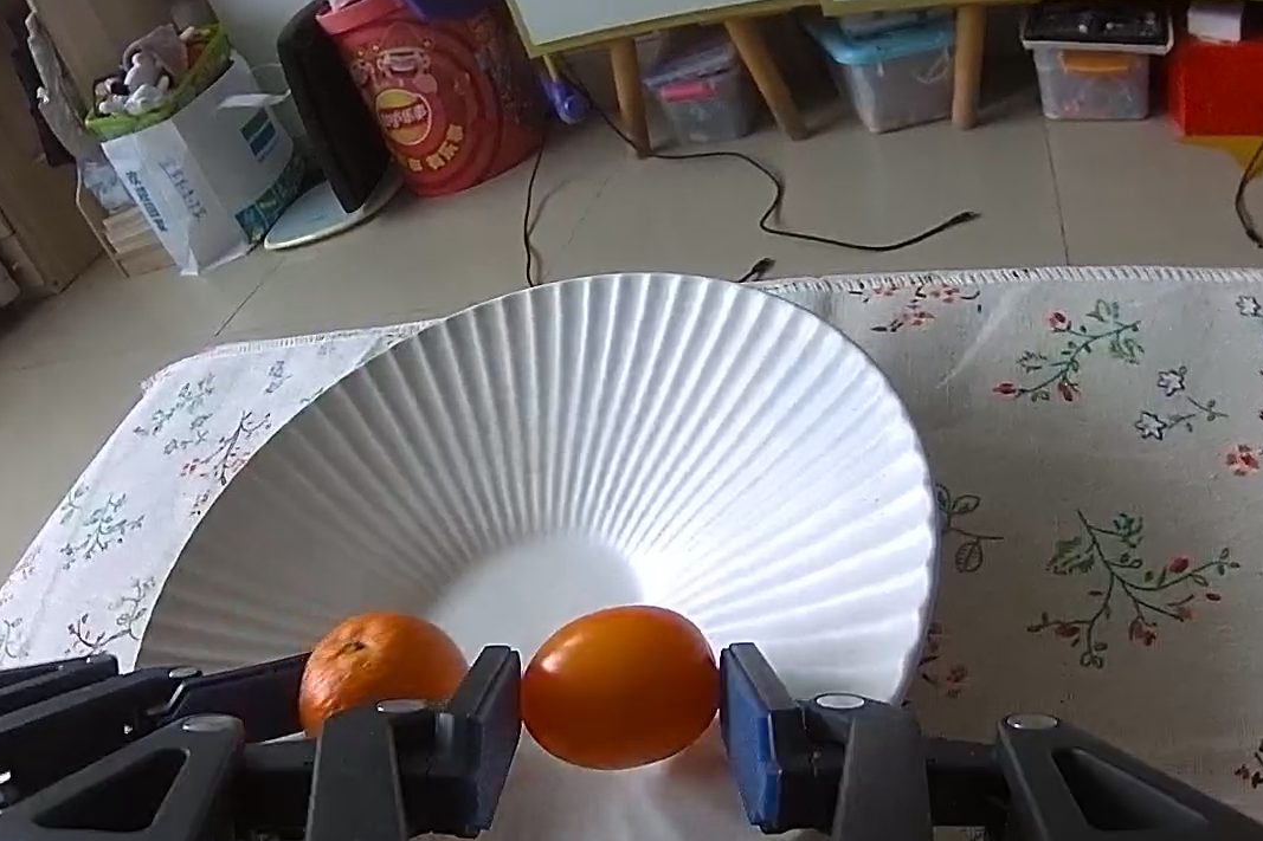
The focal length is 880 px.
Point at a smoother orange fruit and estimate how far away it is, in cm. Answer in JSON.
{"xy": [622, 685], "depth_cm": 13.4}
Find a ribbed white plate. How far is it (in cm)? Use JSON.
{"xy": [562, 451], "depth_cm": 25.1}
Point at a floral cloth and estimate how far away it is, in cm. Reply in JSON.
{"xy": [1260, 525], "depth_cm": 17.8}
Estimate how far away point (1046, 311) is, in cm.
24.5
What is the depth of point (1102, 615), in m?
0.18
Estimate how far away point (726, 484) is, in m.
0.22
